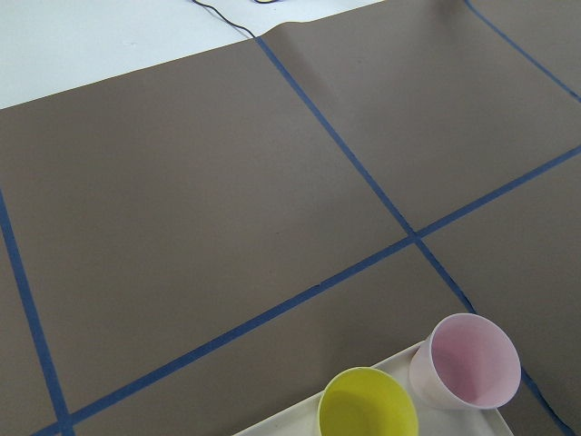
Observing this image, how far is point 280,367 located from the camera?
41.2 cm

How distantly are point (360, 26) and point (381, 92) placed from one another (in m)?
0.153

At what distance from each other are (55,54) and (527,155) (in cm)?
79.0

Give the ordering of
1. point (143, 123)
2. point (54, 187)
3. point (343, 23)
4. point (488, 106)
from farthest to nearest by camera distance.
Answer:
point (343, 23) > point (488, 106) > point (143, 123) > point (54, 187)

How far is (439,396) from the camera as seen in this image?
0.367m

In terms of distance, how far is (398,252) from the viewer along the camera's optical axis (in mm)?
490

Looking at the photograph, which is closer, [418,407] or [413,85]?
[418,407]

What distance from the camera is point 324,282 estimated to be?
0.462 metres

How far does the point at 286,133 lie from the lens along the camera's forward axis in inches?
22.28

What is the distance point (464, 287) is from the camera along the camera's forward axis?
0.475 metres

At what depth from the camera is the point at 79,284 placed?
17.10 inches

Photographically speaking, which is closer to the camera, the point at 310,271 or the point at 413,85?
the point at 310,271

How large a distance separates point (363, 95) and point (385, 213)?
0.202m

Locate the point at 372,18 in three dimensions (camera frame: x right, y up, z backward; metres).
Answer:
(0.138, 0.342, -0.715)

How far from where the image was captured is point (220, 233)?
480mm

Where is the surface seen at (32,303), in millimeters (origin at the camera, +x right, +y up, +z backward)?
(-258, -83, -419)

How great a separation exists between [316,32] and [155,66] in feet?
0.853

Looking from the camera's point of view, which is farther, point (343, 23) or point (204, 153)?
point (343, 23)

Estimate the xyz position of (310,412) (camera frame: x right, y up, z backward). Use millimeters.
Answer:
(18, -178, -391)

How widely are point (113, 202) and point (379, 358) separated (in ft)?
1.117

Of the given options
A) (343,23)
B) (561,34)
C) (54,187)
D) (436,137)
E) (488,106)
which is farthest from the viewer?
(561,34)

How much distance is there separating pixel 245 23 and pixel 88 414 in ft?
2.439

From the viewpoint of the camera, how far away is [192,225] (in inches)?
18.95
